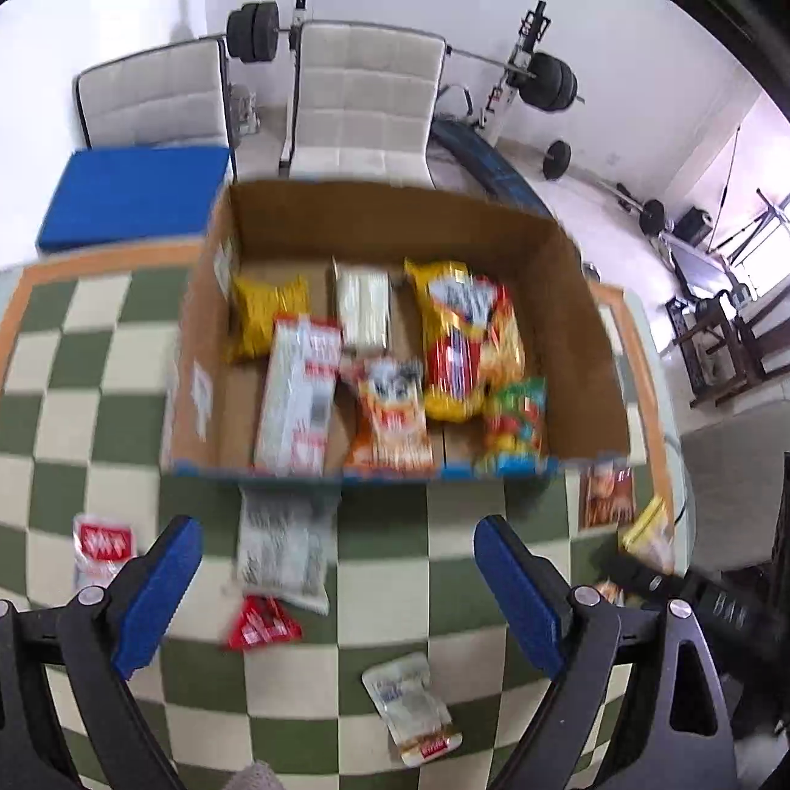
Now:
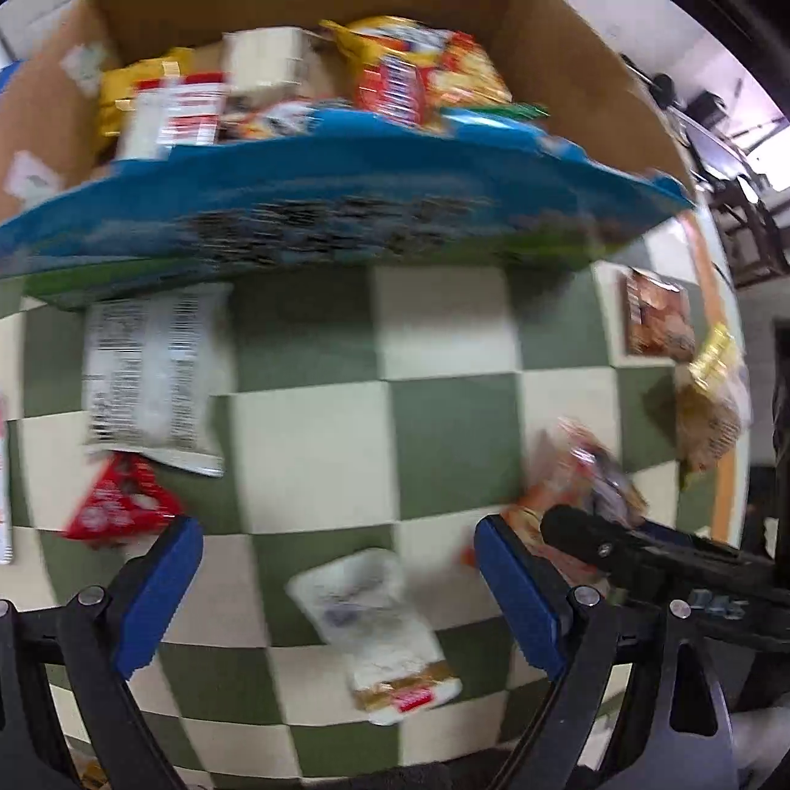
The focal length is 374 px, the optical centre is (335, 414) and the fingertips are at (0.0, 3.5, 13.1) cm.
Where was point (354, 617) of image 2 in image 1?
[398, 695]
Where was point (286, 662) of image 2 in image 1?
[350, 725]
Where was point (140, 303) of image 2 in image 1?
[283, 499]
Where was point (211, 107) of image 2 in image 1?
[331, 357]
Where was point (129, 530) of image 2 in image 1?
[267, 643]
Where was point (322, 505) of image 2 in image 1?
[384, 630]
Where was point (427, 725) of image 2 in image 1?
[437, 772]
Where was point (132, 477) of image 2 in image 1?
[272, 610]
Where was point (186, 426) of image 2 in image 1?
[309, 581]
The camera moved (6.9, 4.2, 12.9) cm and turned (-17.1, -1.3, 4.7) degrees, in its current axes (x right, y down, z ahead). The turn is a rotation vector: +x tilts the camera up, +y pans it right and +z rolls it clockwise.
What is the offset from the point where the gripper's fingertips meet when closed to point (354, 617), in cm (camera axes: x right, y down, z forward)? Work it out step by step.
Same point in image 1: (398, 695)
Lens distortion: too large to triangulate
Depth by eye ≈ 18.9 cm
Right of the camera ≈ 1.1 cm
Down from the camera ≈ 11.5 cm
Offset = (right, down, depth) - fingertips = (1.1, 11.5, 18.9) - (0.0, 3.5, 13.1) = (1.1, 8.0, 5.8) cm
Between the fingers? no
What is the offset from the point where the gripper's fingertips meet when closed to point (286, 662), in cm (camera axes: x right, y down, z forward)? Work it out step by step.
Same point in image 1: (350, 725)
Lens distortion: too large to triangulate
Depth by eye ≈ 18.9 cm
Right of the camera ≈ -3.0 cm
Down from the camera ≈ 15.0 cm
Offset = (right, down, depth) - fingertips = (-3.0, 15.0, 18.9) - (0.0, 3.5, 13.1) = (-3.0, 11.5, 5.8) cm
Between the fingers? no
